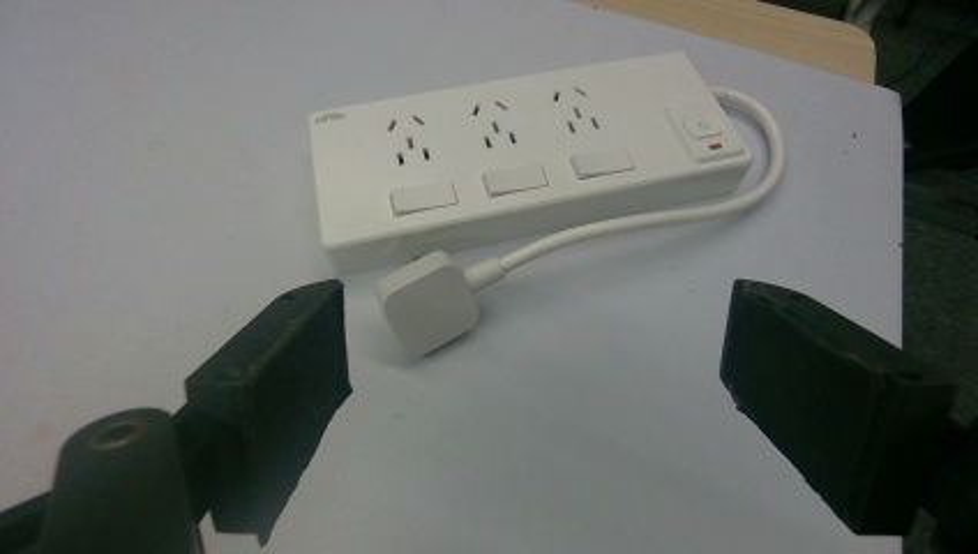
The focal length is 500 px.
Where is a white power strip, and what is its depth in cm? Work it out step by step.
Position in the image: (469, 167)
Opposite edges: (318, 194), (725, 116)
Apparent span = sqrt((725 - 318)**2 + (194 - 116)**2) = 414 px
Physical span ~ 20.8 cm
Depth = focal length * physical span / apparent span = 500 * 20.8 / 414 = 25.1 cm
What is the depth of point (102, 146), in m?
0.280
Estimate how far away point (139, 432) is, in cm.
6.0
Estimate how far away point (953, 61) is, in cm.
88.3
